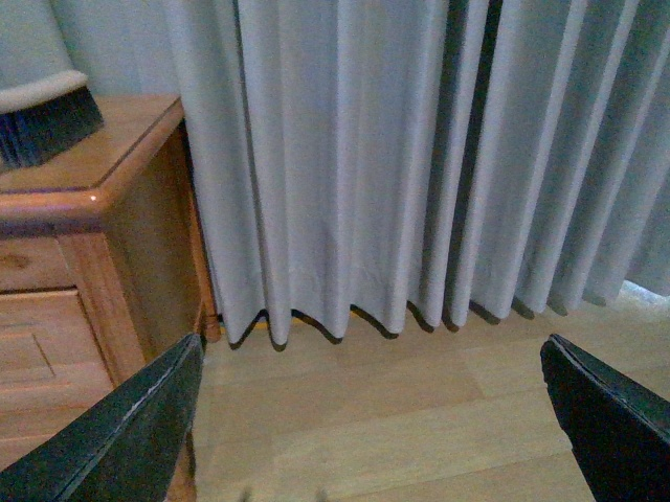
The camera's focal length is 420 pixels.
How much distance separates the camera from the surface at 474,219?
A. 81.9 cm
B. 43.6 cm
C. 23.2 cm

A

For this image, determine the depth of the surface at 47,122.
A. 100.5 cm
B. 153.2 cm
C. 66.0 cm
D. 43.3 cm

D

Find the depth of the surface at 184,156.
A. 69.3 cm
B. 33.3 cm

A

From the camera, how far is the surface at 292,436?
A. 259.7 cm
B. 111.2 cm
C. 170.0 cm
D. 72.8 cm

D

How far back from the lens is the surface at 470,177?
A. 42.7 cm
B. 155.1 cm
C. 81.4 cm

C

